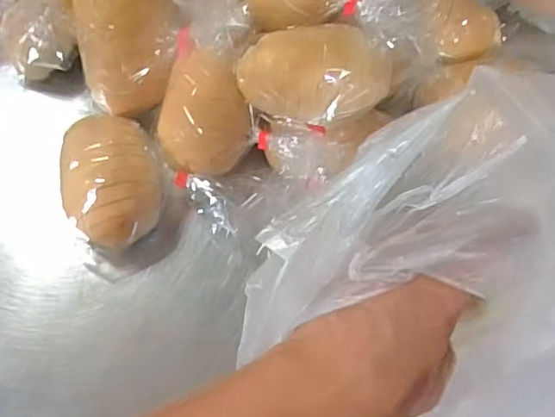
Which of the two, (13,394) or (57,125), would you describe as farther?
(57,125)

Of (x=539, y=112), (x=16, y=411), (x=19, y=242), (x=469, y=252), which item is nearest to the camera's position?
(x=539, y=112)

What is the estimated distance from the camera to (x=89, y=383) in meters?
0.447

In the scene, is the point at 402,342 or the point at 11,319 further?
the point at 11,319

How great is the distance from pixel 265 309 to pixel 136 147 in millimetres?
249

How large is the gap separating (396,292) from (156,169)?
284 mm

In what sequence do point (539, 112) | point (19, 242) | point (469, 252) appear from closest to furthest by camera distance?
1. point (539, 112)
2. point (469, 252)
3. point (19, 242)

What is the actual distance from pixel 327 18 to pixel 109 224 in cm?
25.9

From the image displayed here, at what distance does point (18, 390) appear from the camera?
1.475 ft

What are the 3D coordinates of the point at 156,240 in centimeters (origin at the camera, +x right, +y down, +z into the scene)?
(-11.2, 3.0, 49.9)

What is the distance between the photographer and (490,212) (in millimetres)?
292

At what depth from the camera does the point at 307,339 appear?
0.914 feet

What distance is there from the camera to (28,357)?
1.508ft

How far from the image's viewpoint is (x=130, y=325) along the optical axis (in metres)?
0.466

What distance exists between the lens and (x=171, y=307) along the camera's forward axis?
47.5cm

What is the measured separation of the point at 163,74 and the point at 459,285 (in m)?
0.343

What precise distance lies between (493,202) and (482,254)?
3.4 cm

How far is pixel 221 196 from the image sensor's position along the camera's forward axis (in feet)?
1.591

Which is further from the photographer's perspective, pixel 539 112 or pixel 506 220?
pixel 506 220

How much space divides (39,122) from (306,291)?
380 mm

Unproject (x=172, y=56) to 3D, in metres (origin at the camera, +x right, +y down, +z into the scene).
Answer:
(-0.096, -0.140, 0.497)

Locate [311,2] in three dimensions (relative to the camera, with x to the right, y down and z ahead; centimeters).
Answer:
(3.0, -18.0, 47.1)

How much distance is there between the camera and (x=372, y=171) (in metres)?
0.276
